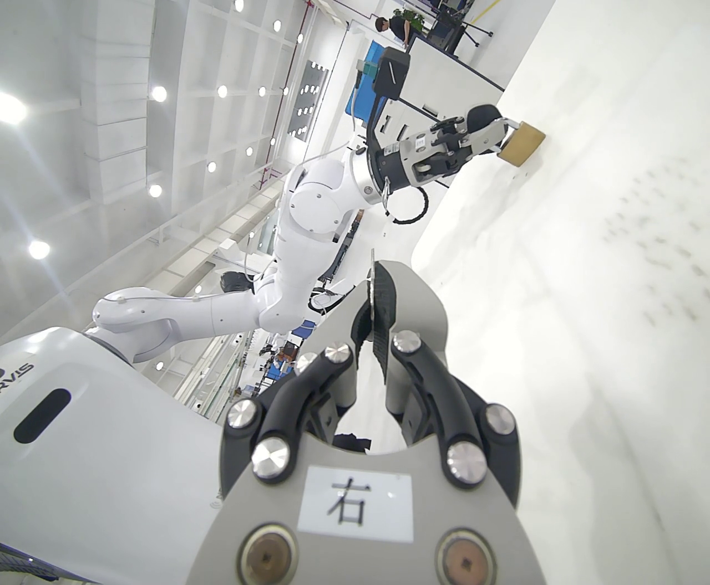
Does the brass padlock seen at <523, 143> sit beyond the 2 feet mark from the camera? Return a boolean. false
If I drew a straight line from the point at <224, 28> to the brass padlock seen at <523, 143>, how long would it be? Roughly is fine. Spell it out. seventeen feet
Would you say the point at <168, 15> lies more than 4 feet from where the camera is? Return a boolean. true
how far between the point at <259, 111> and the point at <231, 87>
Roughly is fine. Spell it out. three feet
